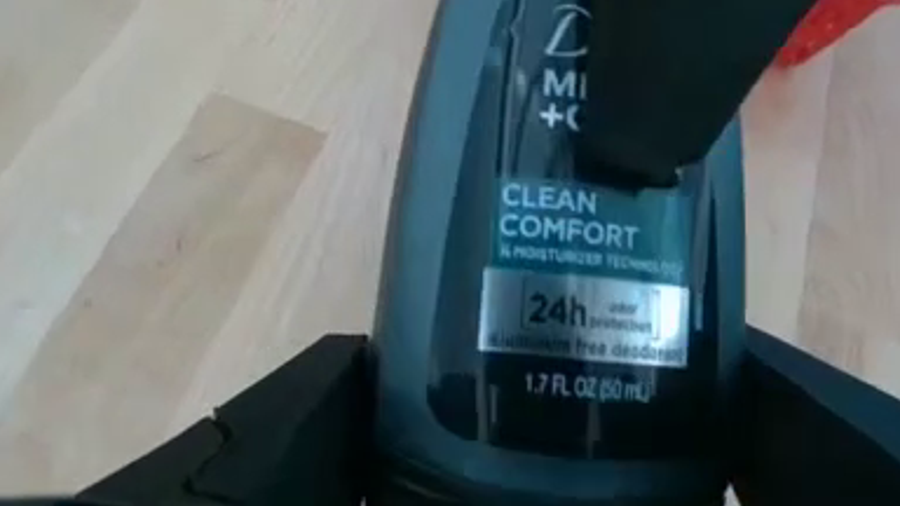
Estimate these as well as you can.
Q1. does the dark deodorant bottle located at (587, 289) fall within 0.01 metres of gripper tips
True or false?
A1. false

